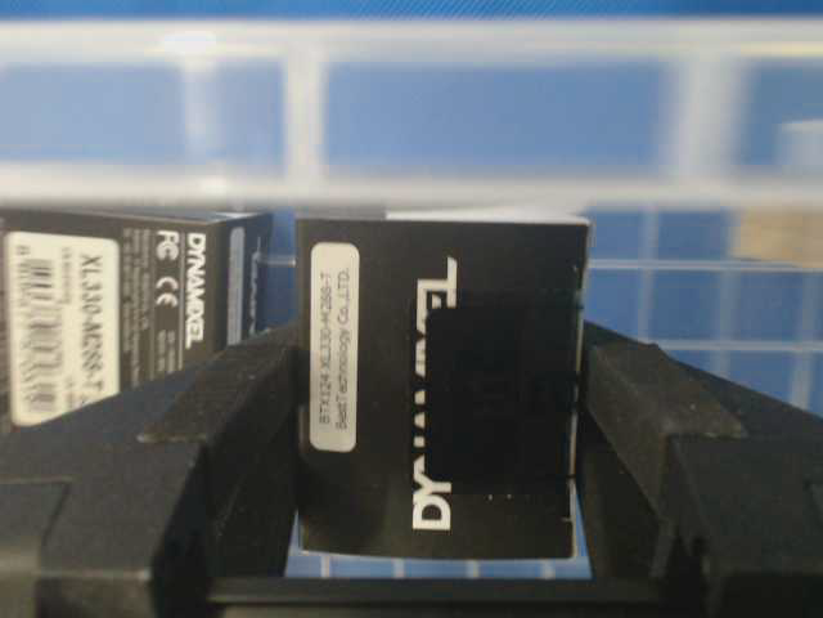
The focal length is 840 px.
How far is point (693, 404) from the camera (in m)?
0.101
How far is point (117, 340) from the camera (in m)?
0.189
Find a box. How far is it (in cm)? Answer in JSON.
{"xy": [374, 296], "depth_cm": 13.3}
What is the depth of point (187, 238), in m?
0.184
